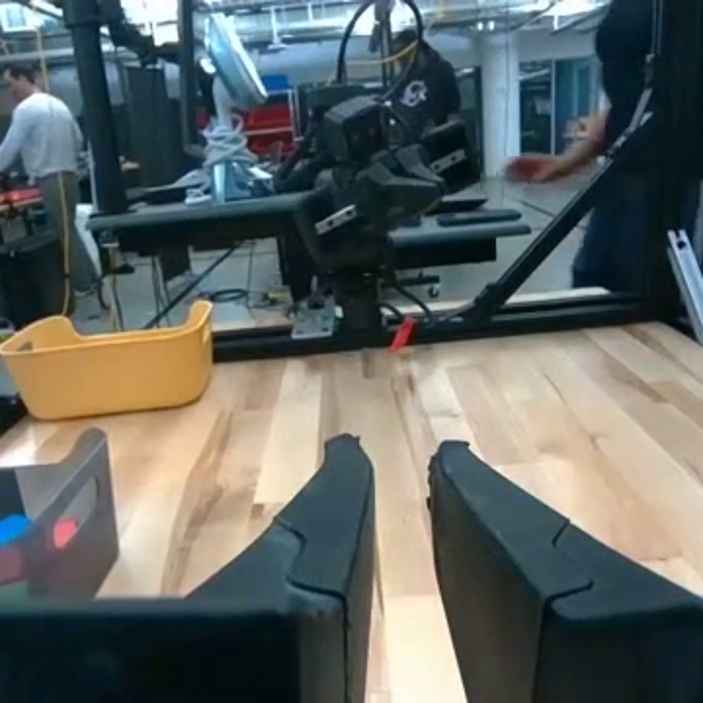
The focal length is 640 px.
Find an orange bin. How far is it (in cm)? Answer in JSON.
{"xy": [120, 372], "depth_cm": 61.9}
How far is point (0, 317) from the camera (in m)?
4.536
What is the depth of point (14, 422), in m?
0.643
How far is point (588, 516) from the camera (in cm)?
40.5
